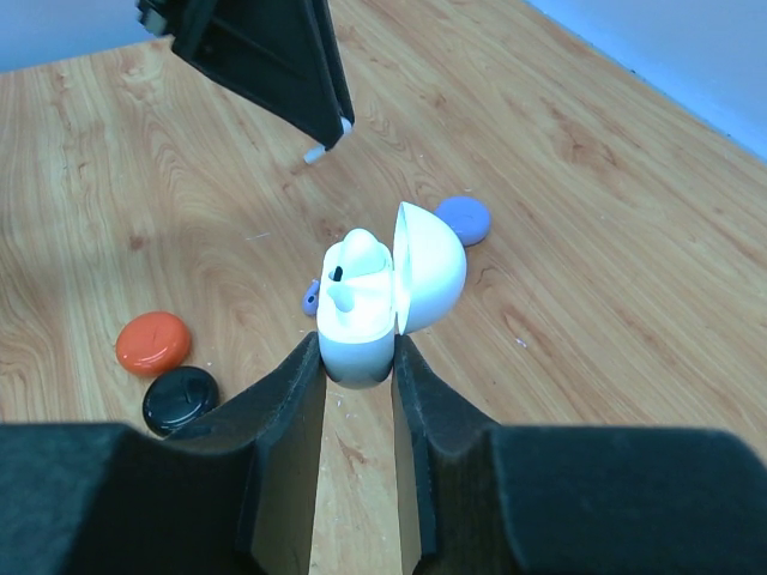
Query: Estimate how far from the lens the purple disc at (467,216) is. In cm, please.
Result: 39.9 centimeters
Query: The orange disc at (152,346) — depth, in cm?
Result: 32.3 centimeters
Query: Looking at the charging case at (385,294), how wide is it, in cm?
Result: 4.8 centimeters
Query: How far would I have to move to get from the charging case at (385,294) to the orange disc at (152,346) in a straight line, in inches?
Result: 10.1 inches
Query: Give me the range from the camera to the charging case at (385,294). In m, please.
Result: 0.125 meters
